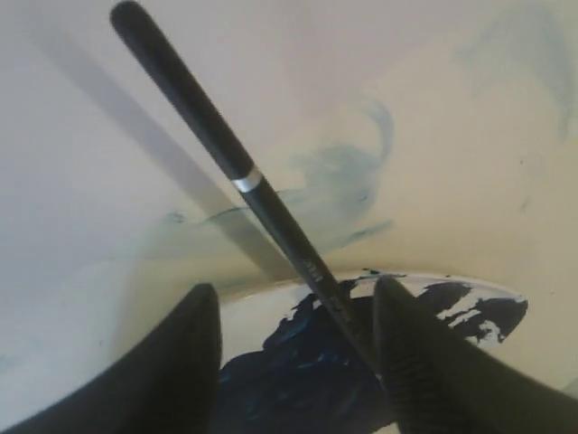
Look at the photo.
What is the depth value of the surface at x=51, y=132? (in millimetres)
144 millimetres.
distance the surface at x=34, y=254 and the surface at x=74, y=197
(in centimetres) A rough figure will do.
3 centimetres.
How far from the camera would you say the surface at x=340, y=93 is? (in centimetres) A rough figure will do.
18 centimetres.
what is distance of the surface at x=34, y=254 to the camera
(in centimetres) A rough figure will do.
17 centimetres.
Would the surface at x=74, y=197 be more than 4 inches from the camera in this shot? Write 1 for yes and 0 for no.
1
